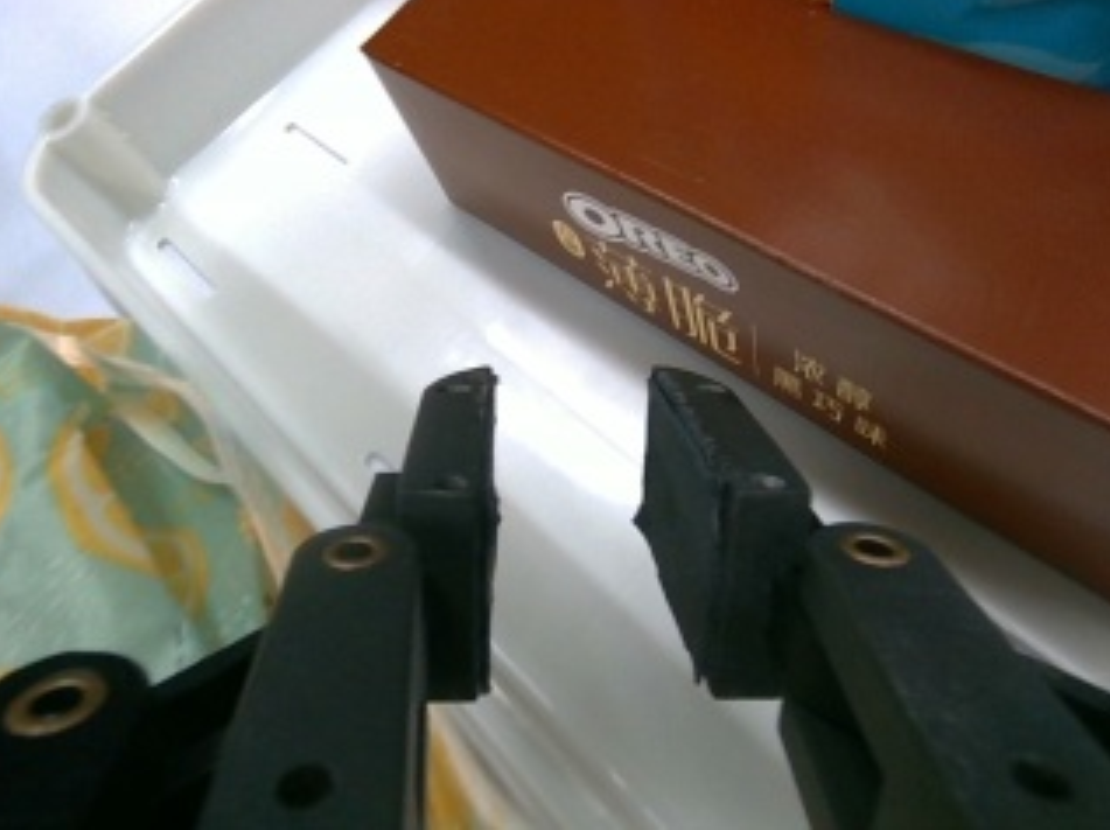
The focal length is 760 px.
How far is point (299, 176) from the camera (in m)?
0.238
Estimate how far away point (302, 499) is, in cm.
13.7
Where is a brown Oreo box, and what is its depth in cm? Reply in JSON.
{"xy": [954, 243], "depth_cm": 11.1}
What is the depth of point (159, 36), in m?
0.226
